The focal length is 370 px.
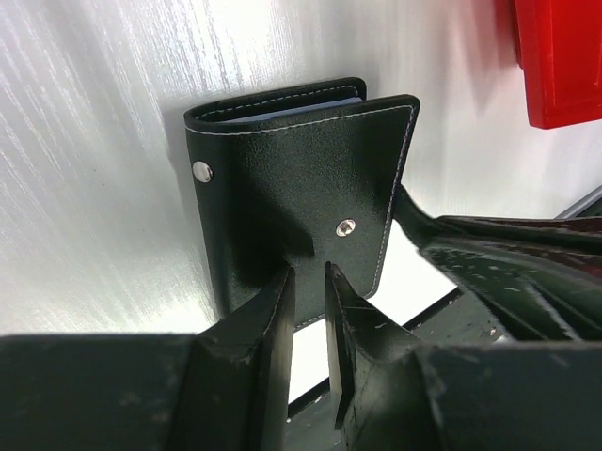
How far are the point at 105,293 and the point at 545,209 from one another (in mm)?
318

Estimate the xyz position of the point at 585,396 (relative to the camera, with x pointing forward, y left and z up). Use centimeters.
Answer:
(3.0, -2.3, -1.4)

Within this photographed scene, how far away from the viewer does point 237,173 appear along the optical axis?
0.114 meters

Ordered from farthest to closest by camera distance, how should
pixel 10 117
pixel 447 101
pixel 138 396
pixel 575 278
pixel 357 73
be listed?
pixel 447 101, pixel 357 73, pixel 575 278, pixel 10 117, pixel 138 396

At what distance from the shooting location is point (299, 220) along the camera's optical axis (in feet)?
0.449

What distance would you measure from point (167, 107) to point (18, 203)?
0.159 feet

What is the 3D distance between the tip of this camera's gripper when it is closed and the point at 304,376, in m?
0.100

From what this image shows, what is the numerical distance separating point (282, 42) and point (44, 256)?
9.9cm

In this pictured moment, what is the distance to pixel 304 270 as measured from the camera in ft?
0.507

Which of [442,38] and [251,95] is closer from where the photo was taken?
[251,95]

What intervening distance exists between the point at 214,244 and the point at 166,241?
0.056 feet

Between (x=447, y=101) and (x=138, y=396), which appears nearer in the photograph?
(x=138, y=396)

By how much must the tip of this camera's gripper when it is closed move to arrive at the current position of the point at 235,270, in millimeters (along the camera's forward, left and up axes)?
(-13, 27, 3)

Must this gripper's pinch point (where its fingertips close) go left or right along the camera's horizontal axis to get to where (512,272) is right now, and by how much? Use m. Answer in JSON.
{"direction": "right", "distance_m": 0.074}

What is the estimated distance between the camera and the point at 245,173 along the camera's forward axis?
0.115 metres

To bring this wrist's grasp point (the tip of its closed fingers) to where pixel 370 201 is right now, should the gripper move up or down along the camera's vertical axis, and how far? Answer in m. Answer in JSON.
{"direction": "up", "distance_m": 0.029}

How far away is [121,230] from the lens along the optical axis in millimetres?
119

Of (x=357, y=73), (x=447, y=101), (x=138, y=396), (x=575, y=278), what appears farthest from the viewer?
(x=447, y=101)

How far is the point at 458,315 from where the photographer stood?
0.972 ft

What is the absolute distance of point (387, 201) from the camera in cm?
15.4

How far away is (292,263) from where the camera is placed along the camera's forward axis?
0.149 meters

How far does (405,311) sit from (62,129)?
220 millimetres

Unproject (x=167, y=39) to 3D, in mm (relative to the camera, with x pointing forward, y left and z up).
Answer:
(100, 38, 51)

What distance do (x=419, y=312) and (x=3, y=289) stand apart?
0.770ft

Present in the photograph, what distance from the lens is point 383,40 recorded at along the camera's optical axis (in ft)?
0.455

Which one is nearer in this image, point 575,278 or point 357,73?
point 575,278

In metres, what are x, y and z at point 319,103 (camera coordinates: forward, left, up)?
(0.131, -0.005, 0.044)
